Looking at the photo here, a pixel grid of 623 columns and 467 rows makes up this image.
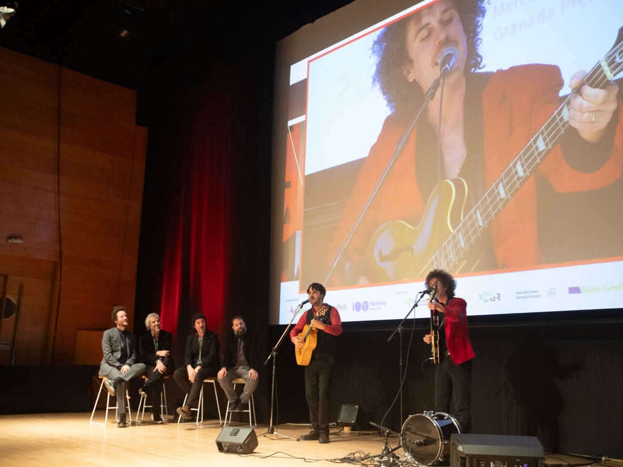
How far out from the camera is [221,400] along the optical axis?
731cm

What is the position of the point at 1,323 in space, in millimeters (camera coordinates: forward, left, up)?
(8188, 4248, -1236)

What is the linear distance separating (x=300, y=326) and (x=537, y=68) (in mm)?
2900

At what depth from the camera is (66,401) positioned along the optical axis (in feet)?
24.6

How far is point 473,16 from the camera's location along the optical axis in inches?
210

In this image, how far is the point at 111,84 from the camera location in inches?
377

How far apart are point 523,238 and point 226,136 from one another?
4494mm

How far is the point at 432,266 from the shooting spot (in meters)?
5.30

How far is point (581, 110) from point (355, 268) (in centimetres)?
252

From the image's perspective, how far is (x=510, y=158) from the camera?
4867 mm

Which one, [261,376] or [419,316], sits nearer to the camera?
[419,316]

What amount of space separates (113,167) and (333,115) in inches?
173

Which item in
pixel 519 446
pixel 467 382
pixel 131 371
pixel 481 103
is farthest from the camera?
pixel 131 371

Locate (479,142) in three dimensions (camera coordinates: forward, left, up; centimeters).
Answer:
(513, -143, 77)

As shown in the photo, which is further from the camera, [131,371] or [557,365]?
[131,371]

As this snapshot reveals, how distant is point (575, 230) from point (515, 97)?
1.22 m

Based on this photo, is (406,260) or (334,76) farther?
(334,76)

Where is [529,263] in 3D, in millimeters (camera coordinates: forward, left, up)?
(4633, -1679, -231)

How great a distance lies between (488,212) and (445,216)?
1.39 ft

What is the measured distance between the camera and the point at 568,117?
453 centimetres

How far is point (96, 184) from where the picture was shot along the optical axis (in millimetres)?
9204

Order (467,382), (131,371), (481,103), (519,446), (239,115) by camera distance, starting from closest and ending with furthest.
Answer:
1. (519,446)
2. (467,382)
3. (481,103)
4. (131,371)
5. (239,115)

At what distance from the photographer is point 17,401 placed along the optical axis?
7159mm
